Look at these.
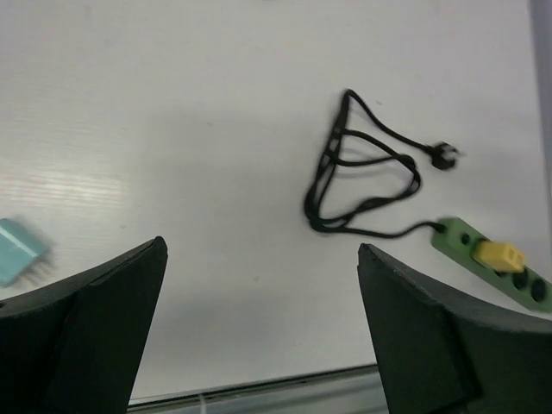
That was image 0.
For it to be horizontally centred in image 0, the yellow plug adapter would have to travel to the left.
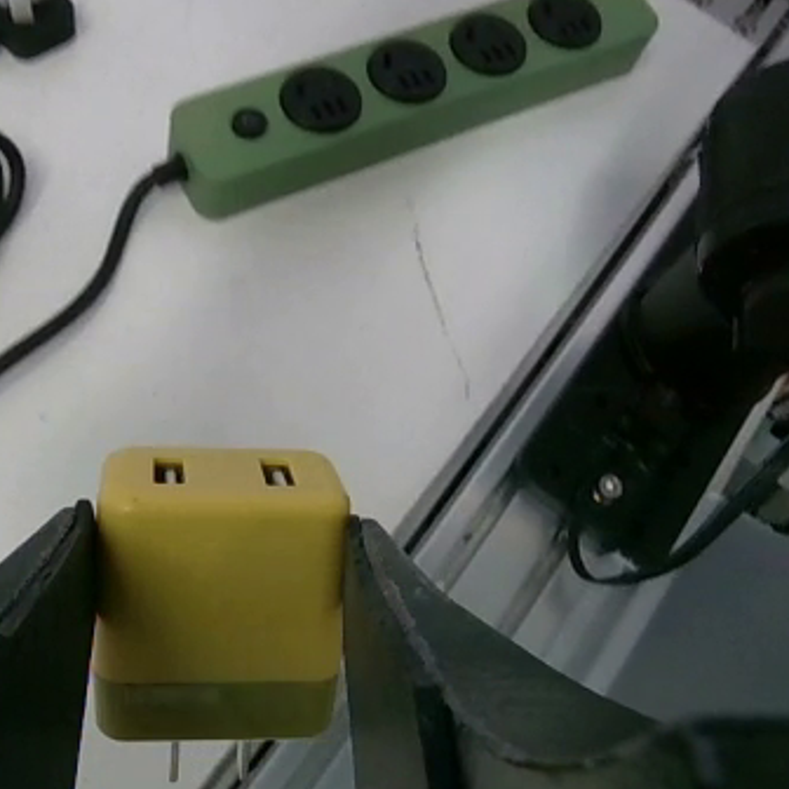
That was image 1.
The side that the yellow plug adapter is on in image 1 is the left.
